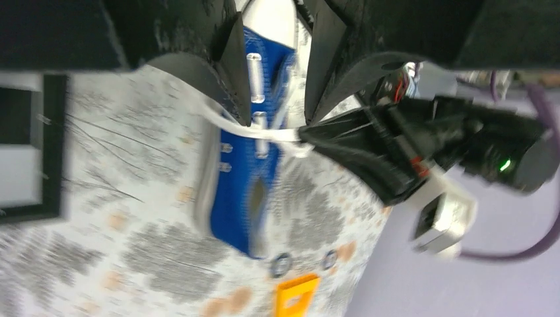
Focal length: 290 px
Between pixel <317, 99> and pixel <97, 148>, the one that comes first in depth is pixel <317, 99>.
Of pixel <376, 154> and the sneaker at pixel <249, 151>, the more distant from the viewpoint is pixel <376, 154>.
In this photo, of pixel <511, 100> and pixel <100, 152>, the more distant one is pixel <511, 100>.
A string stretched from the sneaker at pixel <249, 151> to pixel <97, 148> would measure 11.8 centimetres.
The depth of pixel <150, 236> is 26.6 centimetres.
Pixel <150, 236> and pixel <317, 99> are 22.8 centimetres apart.
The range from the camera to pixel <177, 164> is 26.6 centimetres.
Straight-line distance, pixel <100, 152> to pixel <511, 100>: 86.1 centimetres.
